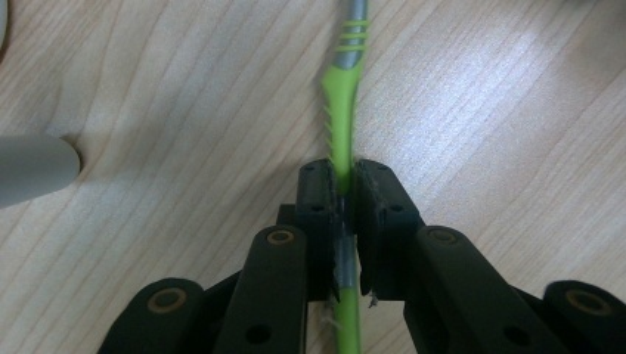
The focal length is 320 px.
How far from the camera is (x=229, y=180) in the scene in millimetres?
107

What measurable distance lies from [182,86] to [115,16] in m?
0.028

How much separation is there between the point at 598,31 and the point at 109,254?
178 millimetres

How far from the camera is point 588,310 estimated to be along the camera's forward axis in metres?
0.054

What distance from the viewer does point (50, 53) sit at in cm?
9.9

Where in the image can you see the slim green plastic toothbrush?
[340,111]

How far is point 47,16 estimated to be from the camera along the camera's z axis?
0.098 meters

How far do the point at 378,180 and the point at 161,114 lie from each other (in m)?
0.072

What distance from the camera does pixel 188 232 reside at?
11.0cm

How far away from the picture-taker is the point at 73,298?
0.113 metres

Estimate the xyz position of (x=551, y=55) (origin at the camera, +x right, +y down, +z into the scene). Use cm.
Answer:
(7.7, -4.0, 10.3)

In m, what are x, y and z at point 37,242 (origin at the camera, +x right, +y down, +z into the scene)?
(-0.095, 0.022, 0.109)

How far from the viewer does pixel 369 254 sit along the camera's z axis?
79mm

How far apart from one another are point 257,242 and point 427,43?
0.268 ft

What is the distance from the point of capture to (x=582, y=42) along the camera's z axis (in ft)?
0.336
